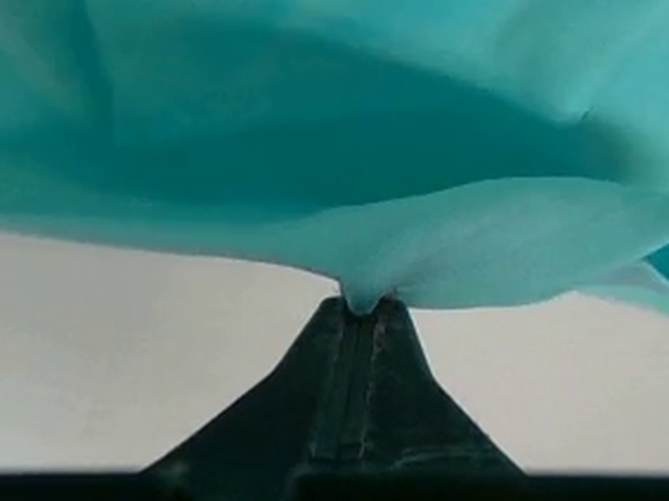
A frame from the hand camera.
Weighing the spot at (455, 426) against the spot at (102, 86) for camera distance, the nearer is the spot at (455, 426).
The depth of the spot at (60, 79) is 237 millimetres.
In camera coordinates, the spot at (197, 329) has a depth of 297 millimetres.
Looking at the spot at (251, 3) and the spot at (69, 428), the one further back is the spot at (69, 428).
